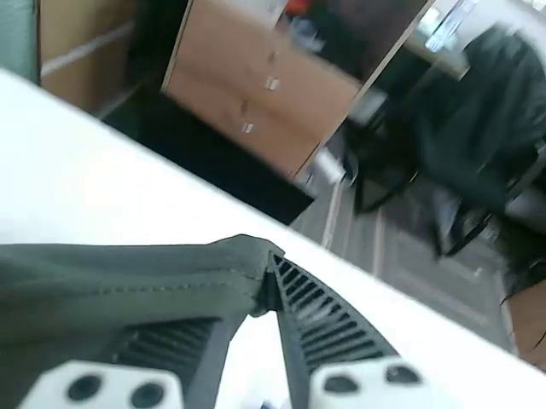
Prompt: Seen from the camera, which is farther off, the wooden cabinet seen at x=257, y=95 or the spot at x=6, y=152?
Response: The wooden cabinet seen at x=257, y=95.

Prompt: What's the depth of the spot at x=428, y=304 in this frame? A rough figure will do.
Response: 147 cm.

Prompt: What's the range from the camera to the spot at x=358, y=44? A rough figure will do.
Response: 128 cm.

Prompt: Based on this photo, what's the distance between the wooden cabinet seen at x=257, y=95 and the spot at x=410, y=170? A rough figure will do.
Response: 70 cm.

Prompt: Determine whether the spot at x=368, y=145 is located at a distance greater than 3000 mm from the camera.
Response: No.

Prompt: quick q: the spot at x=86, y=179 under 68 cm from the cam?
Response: Yes.

